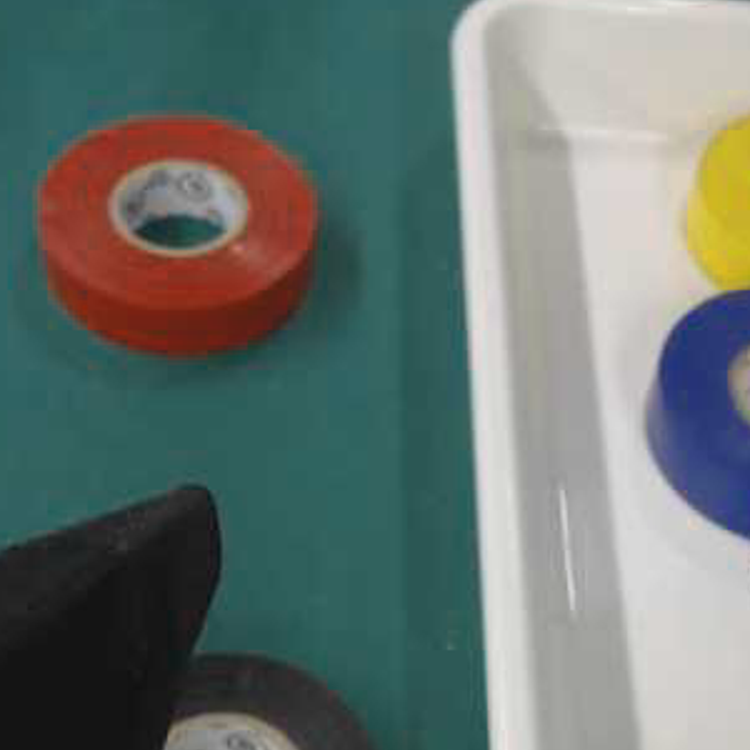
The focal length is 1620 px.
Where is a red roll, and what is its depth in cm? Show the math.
Pixel: (203, 298)
Edge pixels: (41, 235), (313, 235)
Span in the image = 313 − 41 = 272 px
Real span ≈ 6.9 cm
Distance = focal length × real span ÷ span in the image = 1620 × 6.9 ÷ 272 = 41.1 cm
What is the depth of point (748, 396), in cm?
42.1
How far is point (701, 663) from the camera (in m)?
0.383
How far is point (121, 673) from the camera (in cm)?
12.9
